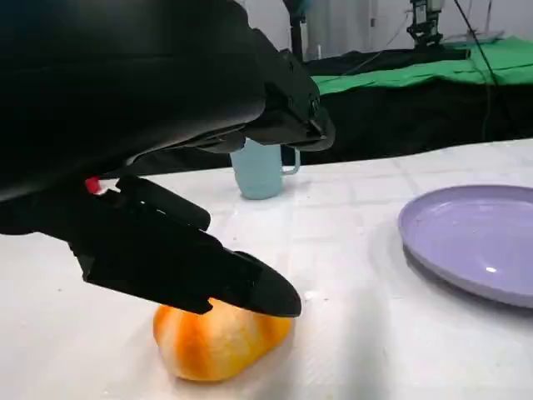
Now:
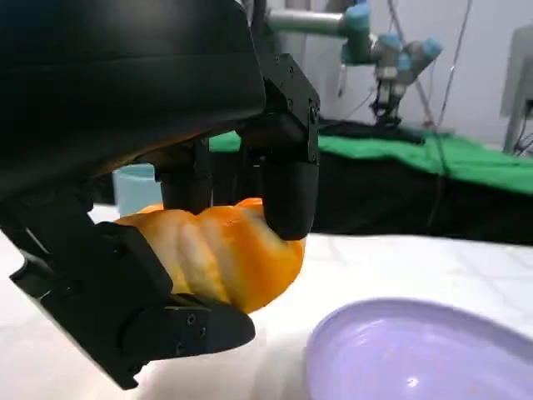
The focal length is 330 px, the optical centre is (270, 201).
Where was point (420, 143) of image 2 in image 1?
[464, 57]
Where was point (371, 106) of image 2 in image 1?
[408, 29]
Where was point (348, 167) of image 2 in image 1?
[396, 96]
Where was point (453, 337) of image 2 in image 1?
[507, 205]
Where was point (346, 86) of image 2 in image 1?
[378, 14]
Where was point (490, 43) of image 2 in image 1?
out of view
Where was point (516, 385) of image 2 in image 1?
out of view
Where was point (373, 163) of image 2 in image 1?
[420, 88]
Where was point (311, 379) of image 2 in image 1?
[405, 238]
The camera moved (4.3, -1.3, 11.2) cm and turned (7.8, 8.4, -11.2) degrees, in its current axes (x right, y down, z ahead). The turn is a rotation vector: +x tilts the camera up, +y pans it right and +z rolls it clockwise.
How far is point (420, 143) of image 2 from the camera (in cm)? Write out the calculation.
Same point in image 1: (464, 57)
Lens distortion: small
Without the rotation = (464, 57) rotated by (-7.8, -8.4, 11.2) degrees = (415, 147)
Disparity in x = 415 - 420 = -5 px, too small to triangulate
Estimated depth ≈ 101.4 cm
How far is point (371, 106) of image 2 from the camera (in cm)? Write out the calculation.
Same point in image 1: (408, 29)
Lens distortion: small
Without the rotation = (408, 29) rotated by (-7.8, -8.4, 11.2) degrees = (372, 112)
Disparity in y = 112 - 106 = 6 px, too small to triangulate
Estimated depth ≈ 117.7 cm
